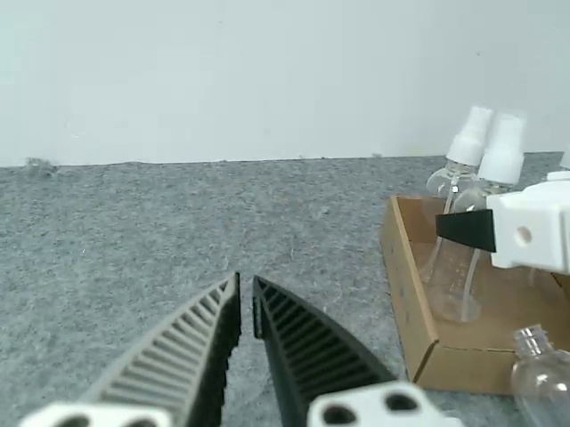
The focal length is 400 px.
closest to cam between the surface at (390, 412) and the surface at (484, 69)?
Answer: the surface at (390, 412)
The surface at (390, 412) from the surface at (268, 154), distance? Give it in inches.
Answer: ~16.1 inches
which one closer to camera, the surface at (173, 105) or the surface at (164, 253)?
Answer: the surface at (164, 253)
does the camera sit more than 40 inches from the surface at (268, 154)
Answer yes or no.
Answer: no
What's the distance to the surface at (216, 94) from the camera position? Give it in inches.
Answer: ~16.7 inches
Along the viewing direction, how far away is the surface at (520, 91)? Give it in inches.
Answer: ~18.1 inches
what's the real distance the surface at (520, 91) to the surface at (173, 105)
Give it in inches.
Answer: ~15.3 inches
